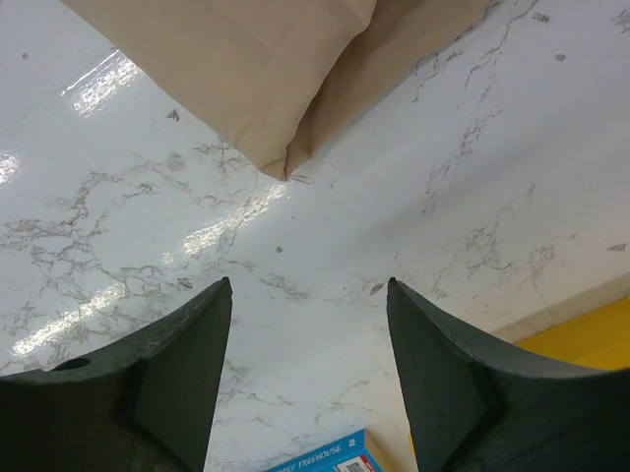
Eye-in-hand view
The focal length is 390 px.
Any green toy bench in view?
no
